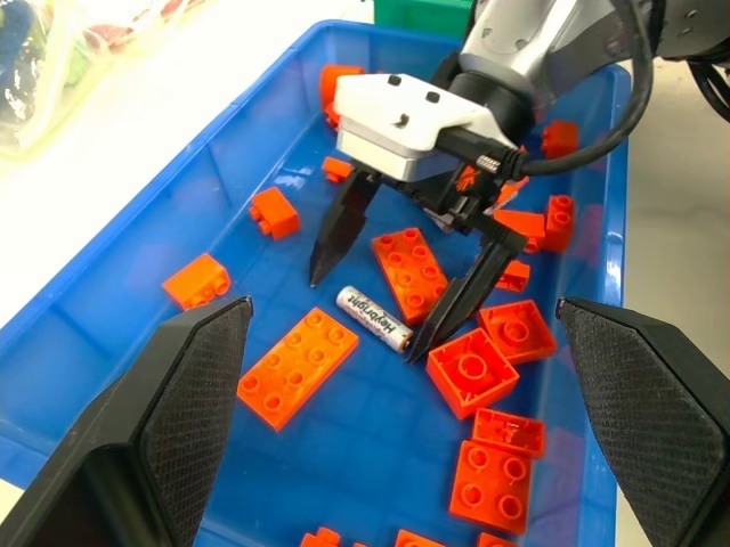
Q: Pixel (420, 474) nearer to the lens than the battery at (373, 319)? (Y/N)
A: Y
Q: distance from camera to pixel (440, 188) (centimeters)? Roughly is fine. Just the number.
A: 21
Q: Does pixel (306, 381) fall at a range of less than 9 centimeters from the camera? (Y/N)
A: N
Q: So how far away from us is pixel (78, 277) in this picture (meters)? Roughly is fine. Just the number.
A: 0.20
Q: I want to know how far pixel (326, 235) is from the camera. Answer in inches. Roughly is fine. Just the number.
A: 10
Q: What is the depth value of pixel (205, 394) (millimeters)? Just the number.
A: 75
